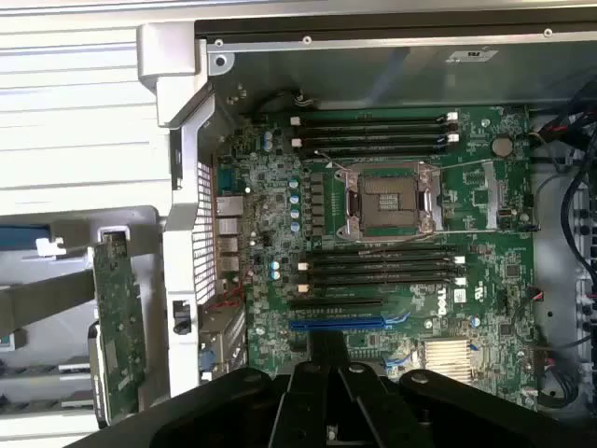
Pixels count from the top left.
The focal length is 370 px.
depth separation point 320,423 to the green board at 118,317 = 24.3 centimeters.
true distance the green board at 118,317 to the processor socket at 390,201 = 27.1 centimeters.
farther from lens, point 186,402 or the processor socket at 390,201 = The processor socket at 390,201.
